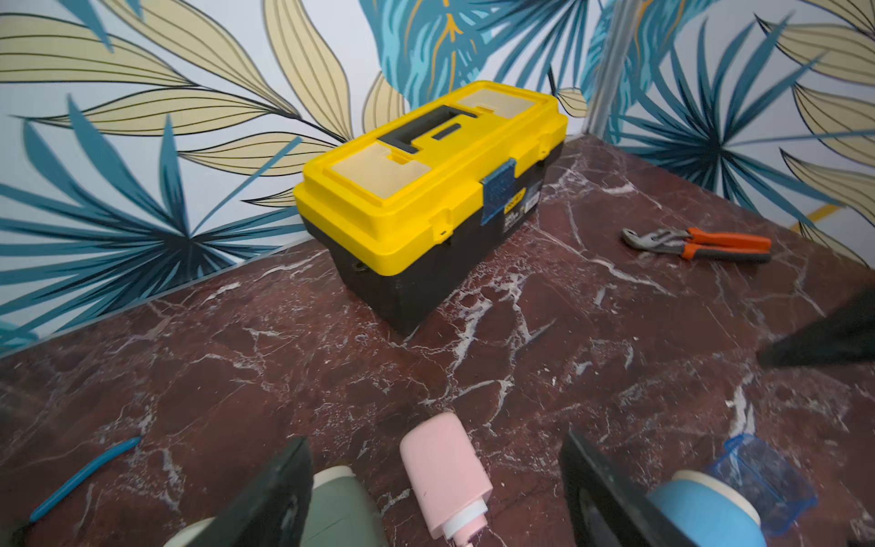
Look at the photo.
**by how far is the pink sharpener above or below the gripper axis in the wrist cam image
Roughly is fine.**
down: 14 centimeters

**What's the range from the camera to the pink sharpener? Roughly is fine.**
23 centimeters

